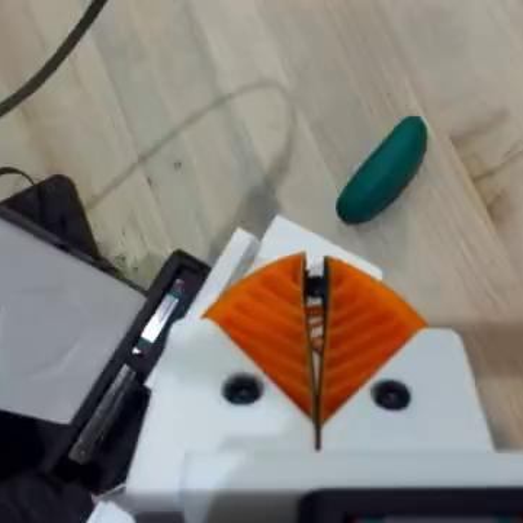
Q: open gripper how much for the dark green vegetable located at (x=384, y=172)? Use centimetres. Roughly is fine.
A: Just about 3cm.
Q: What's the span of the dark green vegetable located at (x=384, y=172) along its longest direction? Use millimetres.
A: About 91mm, I think.
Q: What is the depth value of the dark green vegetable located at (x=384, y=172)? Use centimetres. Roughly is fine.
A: That's 37cm.
